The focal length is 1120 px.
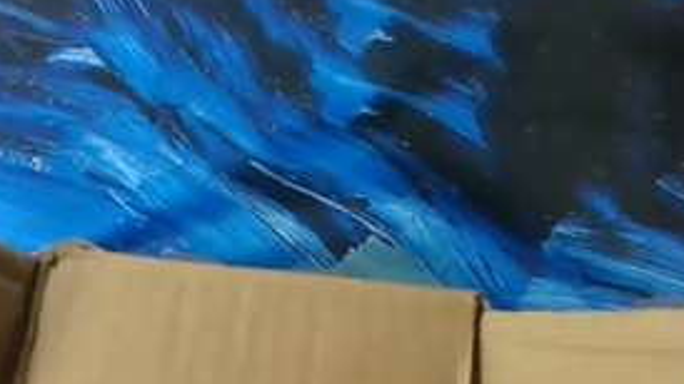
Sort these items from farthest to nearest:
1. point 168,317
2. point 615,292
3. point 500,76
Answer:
point 500,76
point 615,292
point 168,317

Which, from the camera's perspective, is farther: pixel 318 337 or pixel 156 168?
pixel 156 168

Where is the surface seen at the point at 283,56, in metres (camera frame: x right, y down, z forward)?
(-0.022, -0.051, 0.423)

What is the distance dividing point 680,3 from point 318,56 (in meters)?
0.137

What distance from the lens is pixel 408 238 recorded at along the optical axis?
39.7cm

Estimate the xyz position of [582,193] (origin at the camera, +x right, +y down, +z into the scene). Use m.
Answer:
(0.086, 0.001, 0.411)

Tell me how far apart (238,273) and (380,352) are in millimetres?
39

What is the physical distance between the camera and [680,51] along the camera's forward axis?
429mm

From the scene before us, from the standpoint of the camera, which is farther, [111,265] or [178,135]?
[178,135]

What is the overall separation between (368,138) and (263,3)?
68 mm

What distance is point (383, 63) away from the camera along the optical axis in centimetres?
42.3

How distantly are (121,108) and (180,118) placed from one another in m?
0.023

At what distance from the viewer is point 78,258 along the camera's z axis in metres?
0.266

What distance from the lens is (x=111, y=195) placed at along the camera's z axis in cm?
40.2

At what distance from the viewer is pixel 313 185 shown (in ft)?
1.320

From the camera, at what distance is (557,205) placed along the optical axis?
0.409 metres

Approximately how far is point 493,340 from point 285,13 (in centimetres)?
20.7

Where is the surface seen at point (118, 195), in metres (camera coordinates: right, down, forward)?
(-0.080, 0.001, 0.402)

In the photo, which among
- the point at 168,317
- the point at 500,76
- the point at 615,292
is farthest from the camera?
the point at 500,76

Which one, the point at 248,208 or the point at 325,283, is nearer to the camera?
the point at 325,283

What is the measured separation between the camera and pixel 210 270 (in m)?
0.267

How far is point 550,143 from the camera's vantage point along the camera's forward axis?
0.417 metres

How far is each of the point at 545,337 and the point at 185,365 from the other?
81mm
